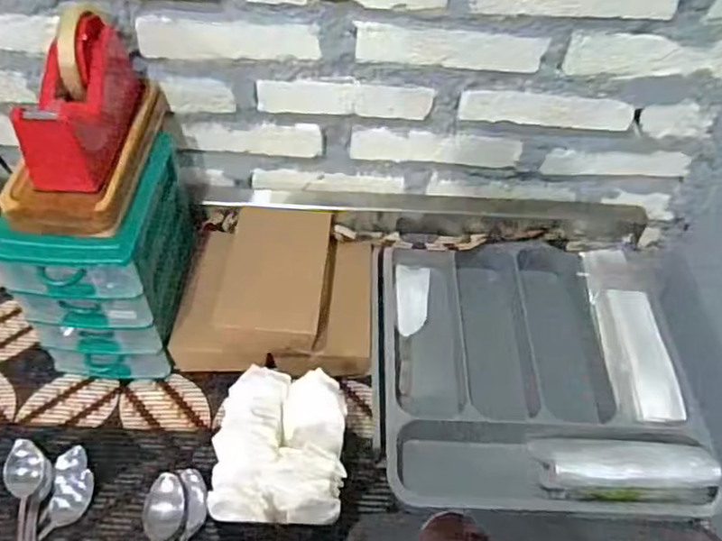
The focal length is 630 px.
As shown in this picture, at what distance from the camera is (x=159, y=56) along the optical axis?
65.6cm

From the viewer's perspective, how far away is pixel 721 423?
727mm

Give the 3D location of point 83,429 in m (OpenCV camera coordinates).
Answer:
(-0.292, 0.168, 0.663)

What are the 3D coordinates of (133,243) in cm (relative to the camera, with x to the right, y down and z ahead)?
(-21.1, -2.5, 58.3)

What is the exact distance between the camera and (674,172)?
0.759 meters

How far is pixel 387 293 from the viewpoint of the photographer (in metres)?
0.753

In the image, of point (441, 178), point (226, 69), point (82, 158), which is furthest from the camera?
point (441, 178)

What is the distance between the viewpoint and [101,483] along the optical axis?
2.044ft

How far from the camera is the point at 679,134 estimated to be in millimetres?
717

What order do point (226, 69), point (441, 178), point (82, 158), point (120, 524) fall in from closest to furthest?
point (82, 158) → point (120, 524) → point (226, 69) → point (441, 178)

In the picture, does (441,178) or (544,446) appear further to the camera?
(441,178)

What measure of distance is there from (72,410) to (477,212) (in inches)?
20.91

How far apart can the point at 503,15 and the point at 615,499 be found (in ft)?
1.541

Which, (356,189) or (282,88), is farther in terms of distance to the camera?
(356,189)

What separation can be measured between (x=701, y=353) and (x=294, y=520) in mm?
534

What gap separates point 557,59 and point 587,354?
0.317m

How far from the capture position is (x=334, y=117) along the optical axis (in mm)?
724

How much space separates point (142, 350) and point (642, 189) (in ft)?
2.026

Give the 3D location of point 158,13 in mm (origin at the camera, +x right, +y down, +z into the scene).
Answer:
(-202, -256, 628)

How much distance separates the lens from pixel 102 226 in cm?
56.8

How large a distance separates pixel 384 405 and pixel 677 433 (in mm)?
289

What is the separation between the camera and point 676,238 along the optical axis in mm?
812

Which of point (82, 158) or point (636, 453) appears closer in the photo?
point (82, 158)
